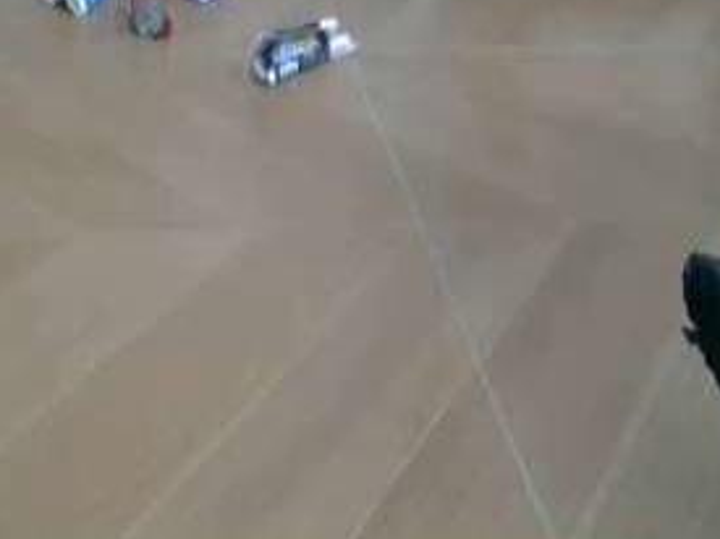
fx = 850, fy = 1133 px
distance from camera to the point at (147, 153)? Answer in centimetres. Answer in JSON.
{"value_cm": 103.3}
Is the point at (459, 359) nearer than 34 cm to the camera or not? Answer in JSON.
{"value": false}
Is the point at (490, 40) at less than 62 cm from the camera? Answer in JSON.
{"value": false}
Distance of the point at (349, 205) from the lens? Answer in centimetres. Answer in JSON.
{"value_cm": 101.3}
